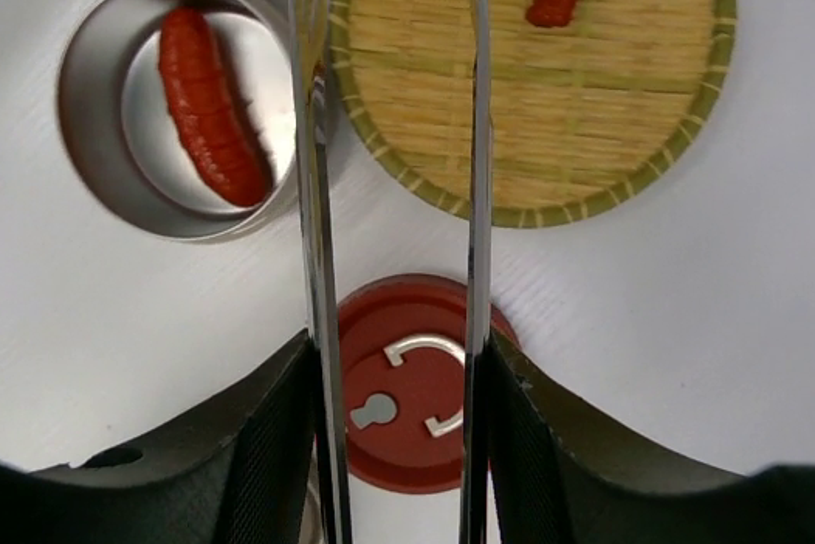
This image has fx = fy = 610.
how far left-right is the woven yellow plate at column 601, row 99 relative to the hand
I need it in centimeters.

9.2 centimeters to the right, more or less.

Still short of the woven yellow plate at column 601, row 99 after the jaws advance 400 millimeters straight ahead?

no

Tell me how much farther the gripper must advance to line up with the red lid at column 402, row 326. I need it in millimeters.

Roughly 91 millimeters ahead of the tips.

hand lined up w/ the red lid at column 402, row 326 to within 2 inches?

no

